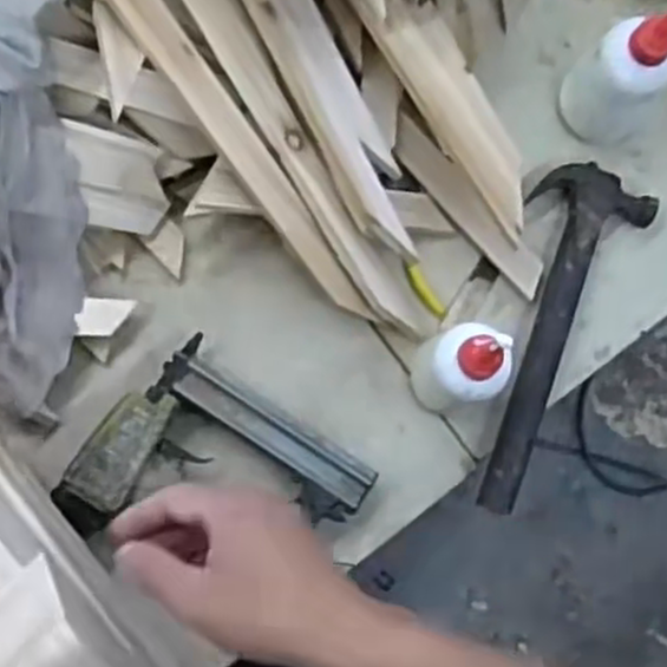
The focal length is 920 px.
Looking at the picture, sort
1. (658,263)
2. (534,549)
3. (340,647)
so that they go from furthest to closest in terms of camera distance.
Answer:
(534,549)
(658,263)
(340,647)

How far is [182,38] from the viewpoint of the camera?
24.49 inches

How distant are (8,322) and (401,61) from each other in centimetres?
32.6

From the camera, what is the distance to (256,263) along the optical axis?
71.2 centimetres

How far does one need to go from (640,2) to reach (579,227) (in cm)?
20.0

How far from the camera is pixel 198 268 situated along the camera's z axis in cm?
71.6

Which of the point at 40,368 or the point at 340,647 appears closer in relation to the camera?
the point at 340,647

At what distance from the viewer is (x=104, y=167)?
0.662 metres

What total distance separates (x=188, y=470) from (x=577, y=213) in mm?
356

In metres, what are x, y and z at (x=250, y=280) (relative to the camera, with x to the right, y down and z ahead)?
(-0.062, -0.037, 0.713)

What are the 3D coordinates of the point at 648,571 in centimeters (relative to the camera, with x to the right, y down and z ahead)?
(48.4, 36.7, 136.9)

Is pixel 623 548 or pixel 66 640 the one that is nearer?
pixel 66 640

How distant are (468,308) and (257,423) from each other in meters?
0.188

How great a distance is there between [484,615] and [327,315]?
799 mm

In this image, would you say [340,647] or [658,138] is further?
[658,138]

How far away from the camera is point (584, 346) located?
2.348 ft

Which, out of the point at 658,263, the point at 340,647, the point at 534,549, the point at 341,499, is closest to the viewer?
the point at 340,647

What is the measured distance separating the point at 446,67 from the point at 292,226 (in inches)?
6.07

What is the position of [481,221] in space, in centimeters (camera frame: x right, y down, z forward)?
(11.4, -8.3, 72.6)

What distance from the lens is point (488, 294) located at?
2.382 feet

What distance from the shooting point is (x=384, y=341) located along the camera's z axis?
0.711 metres

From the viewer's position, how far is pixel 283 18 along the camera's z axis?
662 millimetres

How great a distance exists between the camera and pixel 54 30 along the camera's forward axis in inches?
25.18
